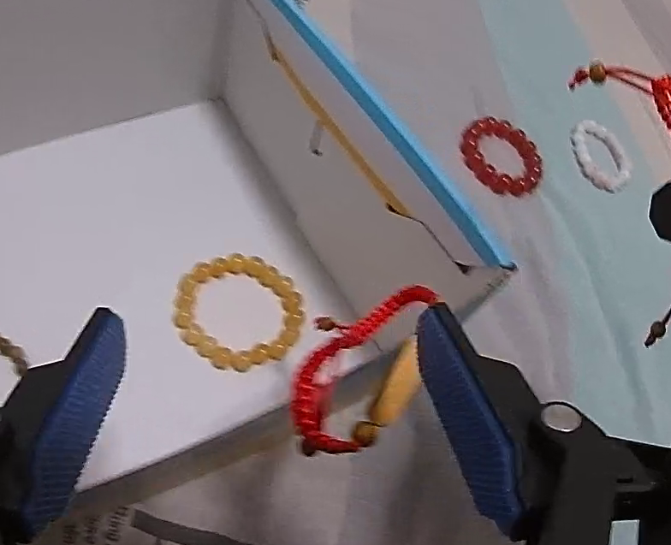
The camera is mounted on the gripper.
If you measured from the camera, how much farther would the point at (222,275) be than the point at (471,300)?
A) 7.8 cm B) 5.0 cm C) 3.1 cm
A

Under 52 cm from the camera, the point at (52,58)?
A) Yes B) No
A

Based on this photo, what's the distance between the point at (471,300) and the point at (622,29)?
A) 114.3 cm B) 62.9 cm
B

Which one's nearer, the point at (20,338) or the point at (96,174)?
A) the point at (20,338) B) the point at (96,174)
A

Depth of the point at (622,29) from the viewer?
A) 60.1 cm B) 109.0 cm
A

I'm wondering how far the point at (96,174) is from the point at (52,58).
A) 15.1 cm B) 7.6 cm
B

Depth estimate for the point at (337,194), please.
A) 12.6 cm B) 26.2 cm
B

